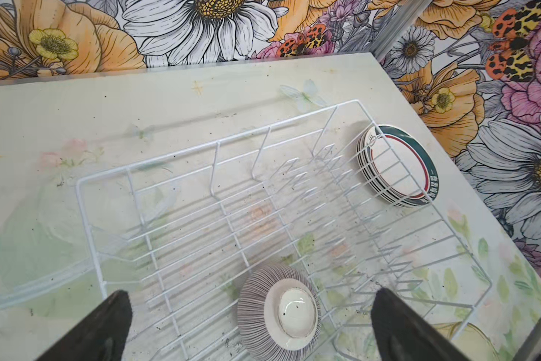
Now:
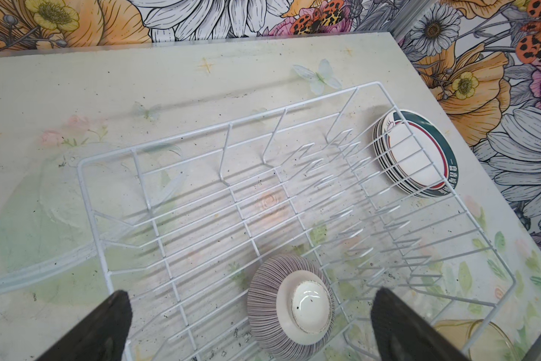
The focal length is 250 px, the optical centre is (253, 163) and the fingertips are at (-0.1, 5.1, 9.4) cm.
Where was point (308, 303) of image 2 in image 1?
[294, 309]
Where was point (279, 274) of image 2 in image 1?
[267, 283]
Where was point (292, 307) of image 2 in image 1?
[279, 314]
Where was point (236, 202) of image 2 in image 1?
[226, 215]
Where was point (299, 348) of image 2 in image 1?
[286, 354]
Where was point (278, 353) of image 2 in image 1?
[266, 359]
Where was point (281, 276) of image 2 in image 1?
[269, 285]
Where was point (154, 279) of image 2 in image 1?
[148, 292]
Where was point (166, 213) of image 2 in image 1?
[160, 227]
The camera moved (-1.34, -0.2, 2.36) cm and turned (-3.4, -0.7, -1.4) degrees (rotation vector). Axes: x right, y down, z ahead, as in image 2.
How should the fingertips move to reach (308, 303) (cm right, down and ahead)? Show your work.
Same point in image 1: (294, 309)
Lens distortion: small
Without the rotation = (294, 309) rotated by (3.4, 0.7, 1.4) degrees = (292, 291)
Disparity in x = 292 − 308 = -16 px
Pixels from centre = 292 − 253 = 39 px
Depth = (focal length × move right − pixels from centre × move ahead) / disparity = (250 × (-1.34) − 39 × 2.36) / (-16) = (-335 − 92.04) / (-16) = -427.04 / (-16) = 26.7 cm
Right of the camera ≈ 6.0 cm
Down from the camera ≈ 14.1 cm
From the fingertips = (right, down, depth) − fingertips = (6.0, 14.1, 26.7) − (-0.1, 5.1, 9.4) = (6.1, 9.0, 17.3) cm
Between the fingers? no
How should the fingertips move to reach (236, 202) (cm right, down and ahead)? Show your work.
Same point in image 1: (226, 215)
Lens distortion: small
Without the rotation = (226, 215) rotated by (3.4, 0.7, 1.4) degrees = (228, 199)
Disparity in x = 228 − 236 = -8 px, too small to triangulate
Depth by eye ≈ 36.2 cm
Right of the camera ≈ -2.5 cm
Down from the camera ≈ 5.3 cm
From the fingertips = (right, down, depth) − fingertips = (-2.5, 5.3, 36.2) − (-0.1, 5.1, 9.4) = (-2.4, 0.2, 26.8) cm
Between the fingers? no
